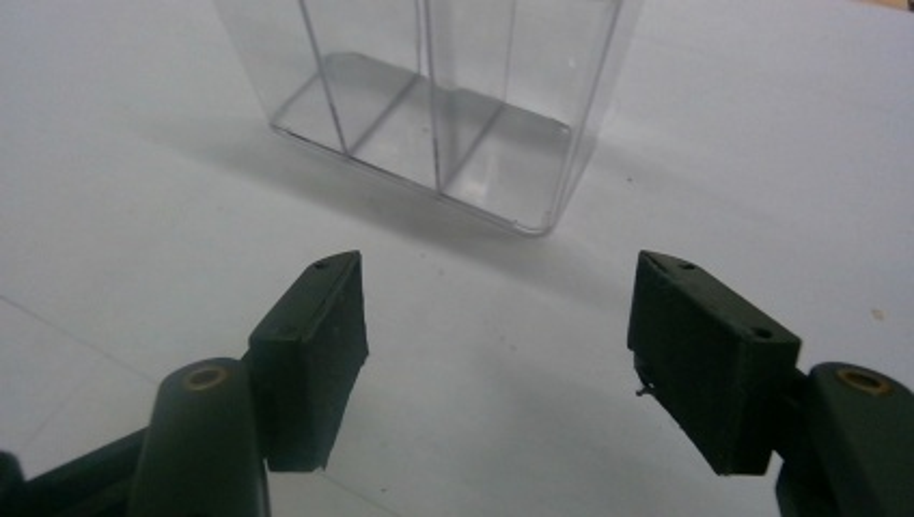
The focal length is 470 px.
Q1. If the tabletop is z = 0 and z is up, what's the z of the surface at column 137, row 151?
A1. roughly 0.0 inches

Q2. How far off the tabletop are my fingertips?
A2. roughly 1.6 inches

